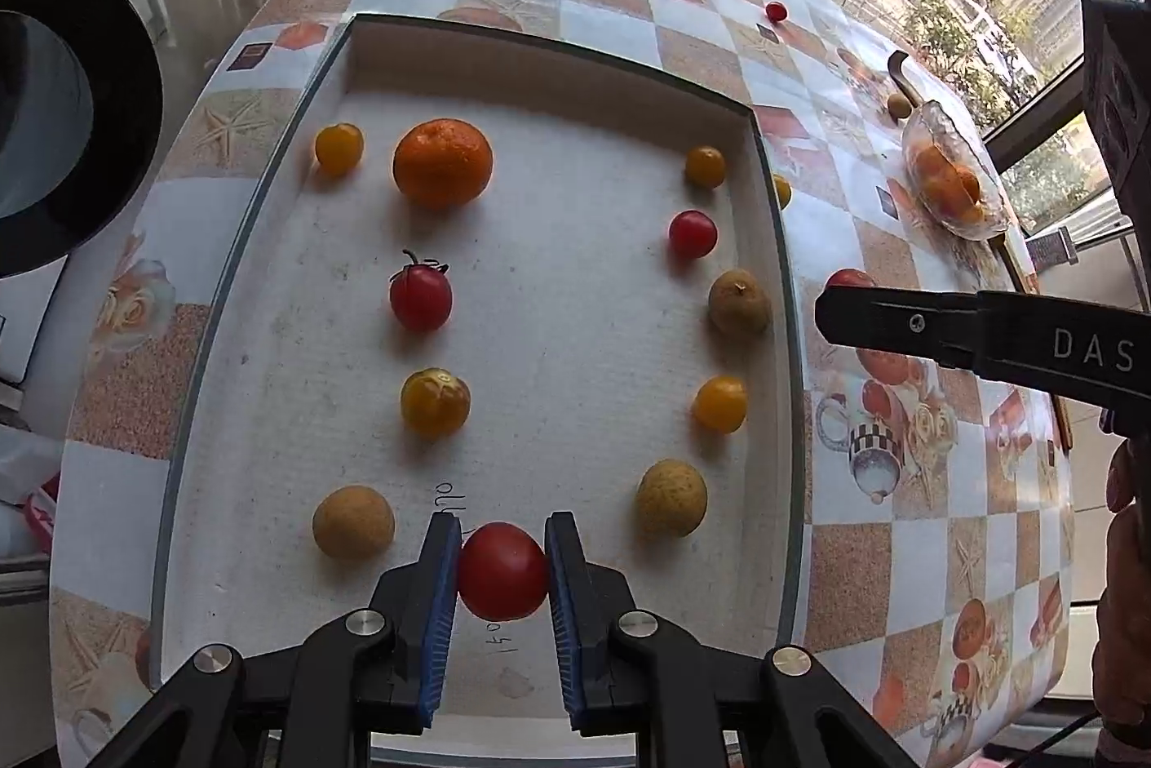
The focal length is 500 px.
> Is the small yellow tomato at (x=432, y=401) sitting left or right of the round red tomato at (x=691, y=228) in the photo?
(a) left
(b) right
(a)
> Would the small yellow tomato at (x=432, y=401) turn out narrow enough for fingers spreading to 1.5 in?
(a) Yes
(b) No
(a)
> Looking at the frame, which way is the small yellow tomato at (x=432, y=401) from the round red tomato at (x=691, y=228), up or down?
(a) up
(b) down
(b)
